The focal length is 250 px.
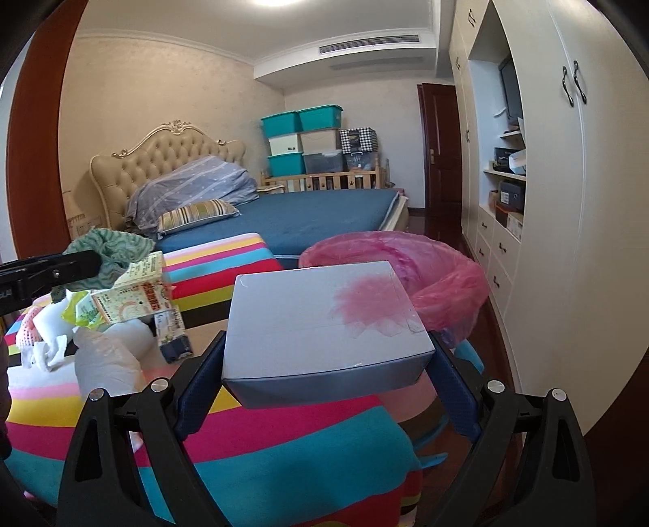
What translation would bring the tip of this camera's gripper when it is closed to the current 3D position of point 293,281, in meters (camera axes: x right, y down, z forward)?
(-0.018, -0.030, 0.000)

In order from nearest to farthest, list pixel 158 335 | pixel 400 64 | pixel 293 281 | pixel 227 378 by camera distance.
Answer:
pixel 227 378
pixel 293 281
pixel 158 335
pixel 400 64

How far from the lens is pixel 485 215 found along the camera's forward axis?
1547 mm

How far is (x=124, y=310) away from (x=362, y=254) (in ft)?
1.192

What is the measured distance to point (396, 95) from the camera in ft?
10.500

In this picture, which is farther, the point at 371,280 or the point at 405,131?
the point at 405,131

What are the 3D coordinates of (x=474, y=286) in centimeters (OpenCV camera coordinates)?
(15.7, 2.0, 23.2)

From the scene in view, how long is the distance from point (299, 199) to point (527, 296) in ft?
5.584

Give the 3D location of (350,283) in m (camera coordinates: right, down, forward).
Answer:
(0.012, 0.008, 0.128)

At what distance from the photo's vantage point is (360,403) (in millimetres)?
165

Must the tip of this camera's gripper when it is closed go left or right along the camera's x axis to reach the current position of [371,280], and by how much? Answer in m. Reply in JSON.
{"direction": "right", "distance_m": 0.023}

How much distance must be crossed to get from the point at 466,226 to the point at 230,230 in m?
2.317

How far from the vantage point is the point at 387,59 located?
2.644m

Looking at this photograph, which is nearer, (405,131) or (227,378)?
(227,378)

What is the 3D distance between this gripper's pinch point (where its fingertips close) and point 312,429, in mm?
78

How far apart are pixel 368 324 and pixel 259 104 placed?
427.6 cm

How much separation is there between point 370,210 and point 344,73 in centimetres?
344.5

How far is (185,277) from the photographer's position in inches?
15.77

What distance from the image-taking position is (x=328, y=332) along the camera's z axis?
0.340 feet

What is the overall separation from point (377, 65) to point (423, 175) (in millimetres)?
1976

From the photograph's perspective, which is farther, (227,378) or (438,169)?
(438,169)

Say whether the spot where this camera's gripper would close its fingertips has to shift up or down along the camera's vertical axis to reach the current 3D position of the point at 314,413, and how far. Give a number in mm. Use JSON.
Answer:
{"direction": "down", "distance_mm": 69}

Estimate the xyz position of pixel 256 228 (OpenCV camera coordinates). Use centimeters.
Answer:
(-34.8, -19.7, 120.5)

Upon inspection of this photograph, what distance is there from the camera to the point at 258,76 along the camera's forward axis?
3.018 metres

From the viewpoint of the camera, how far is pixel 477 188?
1783 mm

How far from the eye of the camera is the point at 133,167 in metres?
1.612

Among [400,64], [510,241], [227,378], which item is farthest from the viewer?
[400,64]
